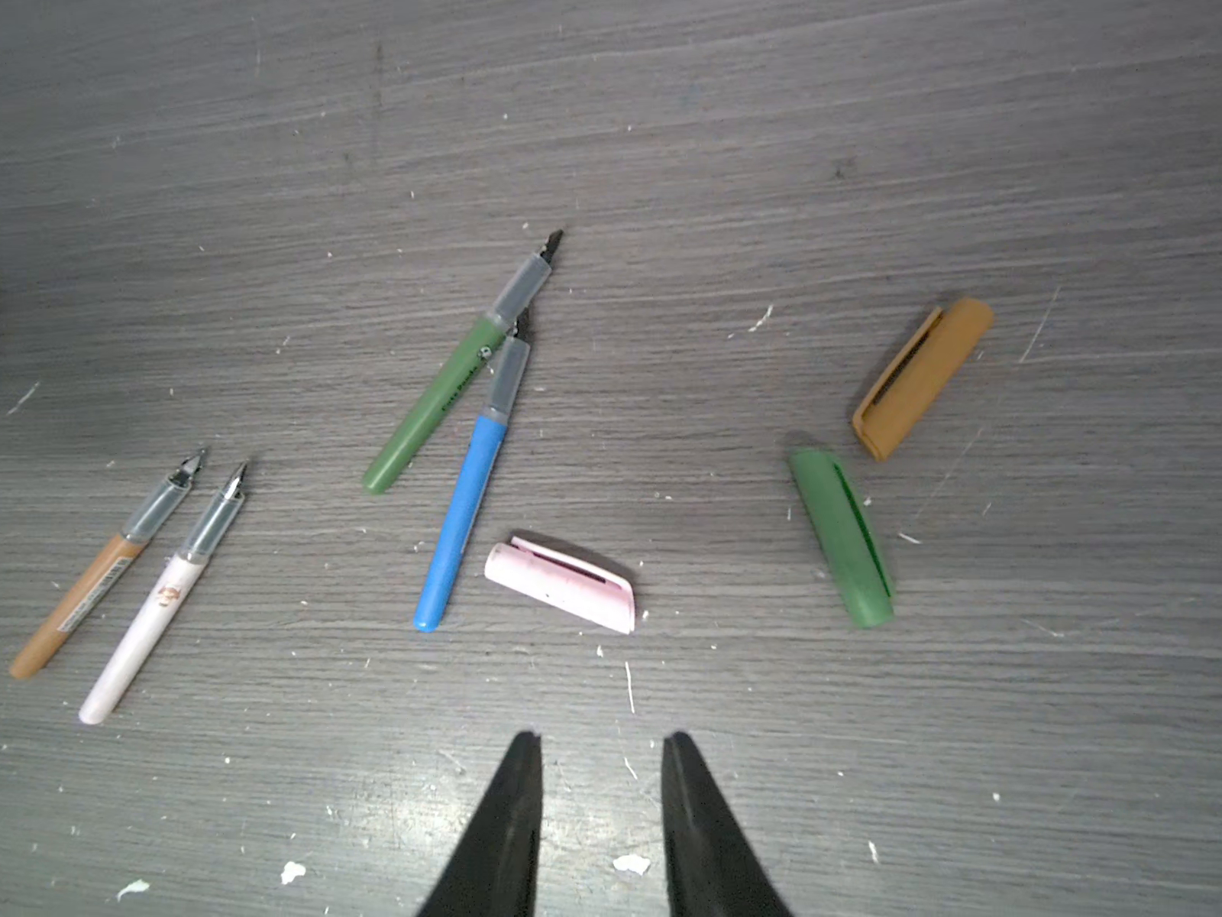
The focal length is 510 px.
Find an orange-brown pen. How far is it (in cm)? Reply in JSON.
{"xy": [121, 549], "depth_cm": 22.2}
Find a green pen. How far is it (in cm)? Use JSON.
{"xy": [482, 341], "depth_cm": 20.2}
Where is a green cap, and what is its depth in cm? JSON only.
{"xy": [838, 520], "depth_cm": 17.2}
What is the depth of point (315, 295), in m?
0.227
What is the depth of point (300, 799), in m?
0.209
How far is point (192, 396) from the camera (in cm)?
23.3
